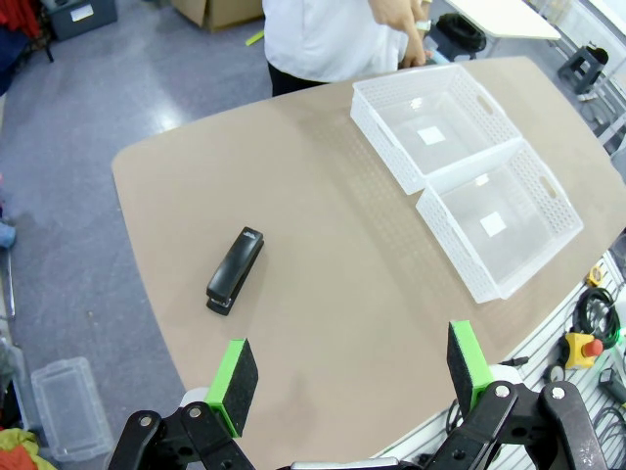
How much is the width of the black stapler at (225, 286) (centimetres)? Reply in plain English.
The width of the black stapler at (225, 286) is 3.5cm.
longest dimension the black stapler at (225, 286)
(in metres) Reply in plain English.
In the real world, the longest dimension of the black stapler at (225, 286) is about 0.118m.
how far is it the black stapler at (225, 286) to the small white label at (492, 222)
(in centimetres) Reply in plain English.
From the black stapler at (225, 286) to the small white label at (492, 222) it is 47.4cm.
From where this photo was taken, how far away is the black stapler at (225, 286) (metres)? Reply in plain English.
The black stapler at (225, 286) is at a depth of 0.419m.
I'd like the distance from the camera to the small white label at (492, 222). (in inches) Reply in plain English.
Looking through the camera, the small white label at (492, 222) is about 23.3in away.
